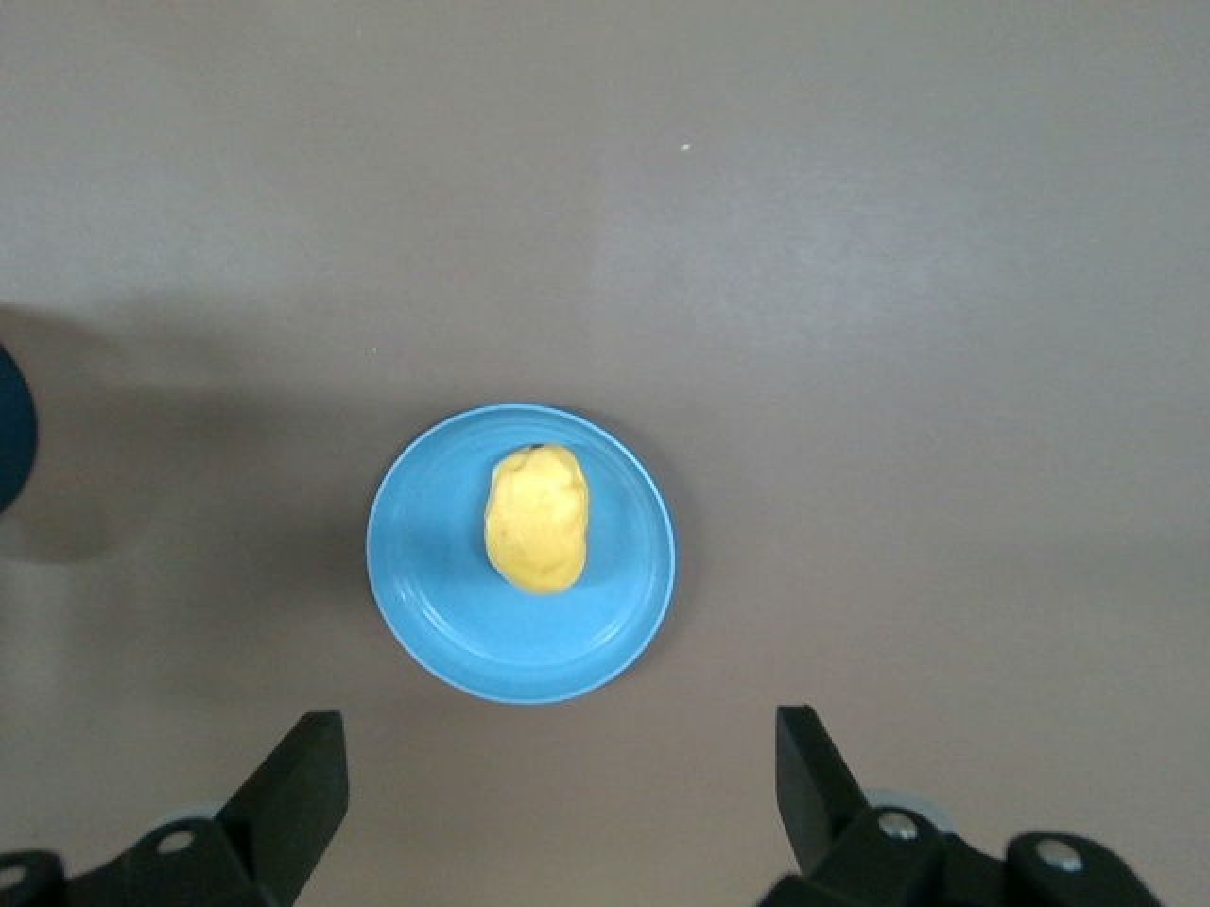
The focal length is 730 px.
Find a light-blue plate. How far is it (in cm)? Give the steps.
Pixel: (501, 643)
Edge pixels: (367, 554), (674, 554)
Size in the image = 674 - 367 = 307 px
Real size ≈ 19.7 cm
Distance = focal length * real size / size in the image = 730 * 19.7 / 307 = 46.8 cm
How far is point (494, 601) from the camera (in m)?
0.483
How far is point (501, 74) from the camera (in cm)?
43.6
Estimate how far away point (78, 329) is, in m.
0.478
